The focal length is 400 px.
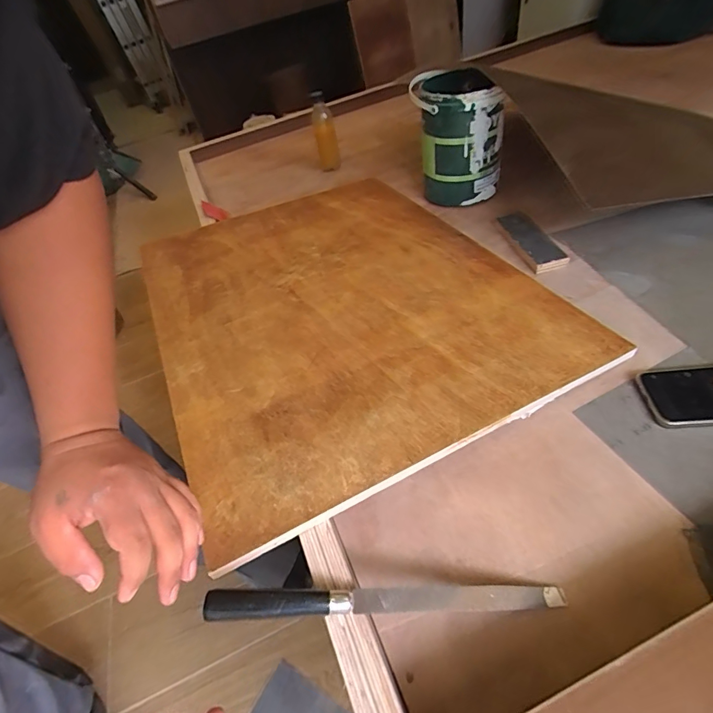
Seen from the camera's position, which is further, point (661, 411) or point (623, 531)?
point (661, 411)

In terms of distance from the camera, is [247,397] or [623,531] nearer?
[623,531]

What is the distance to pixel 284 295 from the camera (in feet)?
2.24

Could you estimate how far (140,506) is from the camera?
0.30 meters

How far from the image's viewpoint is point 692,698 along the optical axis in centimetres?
27.6

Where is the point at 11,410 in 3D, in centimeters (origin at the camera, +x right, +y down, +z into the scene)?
(-35.7, 5.5, 41.3)

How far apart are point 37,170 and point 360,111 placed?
3.963 ft

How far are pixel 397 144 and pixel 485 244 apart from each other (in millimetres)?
617

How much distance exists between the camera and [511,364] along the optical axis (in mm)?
525

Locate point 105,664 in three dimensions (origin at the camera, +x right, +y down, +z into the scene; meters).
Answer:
(-0.440, 0.540, 0.699)

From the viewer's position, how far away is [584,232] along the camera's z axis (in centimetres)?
73.4

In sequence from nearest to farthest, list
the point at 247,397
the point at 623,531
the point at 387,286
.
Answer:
the point at 623,531
the point at 247,397
the point at 387,286

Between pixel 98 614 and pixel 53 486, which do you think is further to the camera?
pixel 98 614

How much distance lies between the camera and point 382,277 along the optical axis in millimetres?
699

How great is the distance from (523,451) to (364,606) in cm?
24.8

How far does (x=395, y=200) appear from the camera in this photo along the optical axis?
0.89 metres

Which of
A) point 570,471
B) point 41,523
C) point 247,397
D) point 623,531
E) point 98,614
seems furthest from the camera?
point 98,614

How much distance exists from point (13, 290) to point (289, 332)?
13.78 inches

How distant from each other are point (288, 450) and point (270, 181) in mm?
1012

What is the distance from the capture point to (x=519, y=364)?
1.719ft

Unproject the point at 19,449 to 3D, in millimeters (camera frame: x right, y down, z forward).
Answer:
(-371, 102, 438)

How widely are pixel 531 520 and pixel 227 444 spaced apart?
35.4 cm

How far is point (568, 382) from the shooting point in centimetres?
49.8
